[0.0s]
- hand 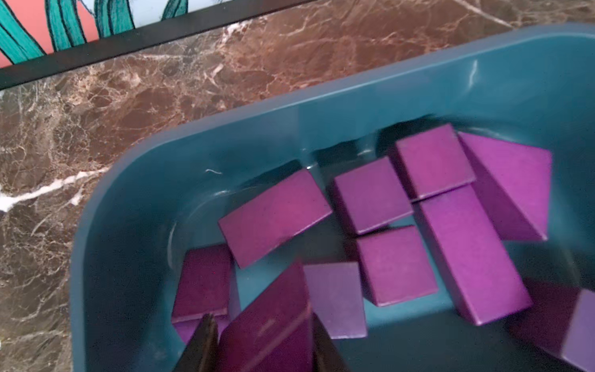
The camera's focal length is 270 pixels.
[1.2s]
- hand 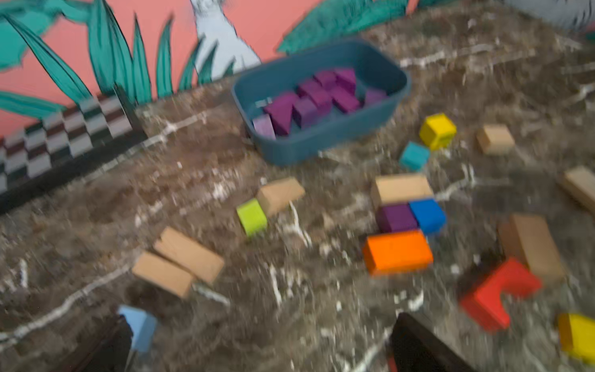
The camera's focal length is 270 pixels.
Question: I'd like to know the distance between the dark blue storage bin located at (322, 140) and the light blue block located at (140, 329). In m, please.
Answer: About 0.295 metres.

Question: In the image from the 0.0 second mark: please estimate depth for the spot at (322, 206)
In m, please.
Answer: About 0.151 metres.

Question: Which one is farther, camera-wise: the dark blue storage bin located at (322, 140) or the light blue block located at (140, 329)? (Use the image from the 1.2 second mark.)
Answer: The dark blue storage bin.

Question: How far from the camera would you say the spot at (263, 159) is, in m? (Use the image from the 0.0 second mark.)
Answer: About 0.146 metres.

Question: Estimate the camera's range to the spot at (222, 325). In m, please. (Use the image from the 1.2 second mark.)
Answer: About 0.281 metres.

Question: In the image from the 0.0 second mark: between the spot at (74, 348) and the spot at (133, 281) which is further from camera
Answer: The spot at (133, 281).

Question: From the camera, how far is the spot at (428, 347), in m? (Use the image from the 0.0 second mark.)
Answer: About 0.154 metres.

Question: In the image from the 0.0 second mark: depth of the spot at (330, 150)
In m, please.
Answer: About 0.160 metres.

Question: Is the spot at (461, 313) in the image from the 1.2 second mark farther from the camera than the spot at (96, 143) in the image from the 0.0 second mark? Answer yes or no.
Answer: Yes.

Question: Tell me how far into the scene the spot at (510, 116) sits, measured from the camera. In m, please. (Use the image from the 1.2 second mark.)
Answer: About 0.451 metres.

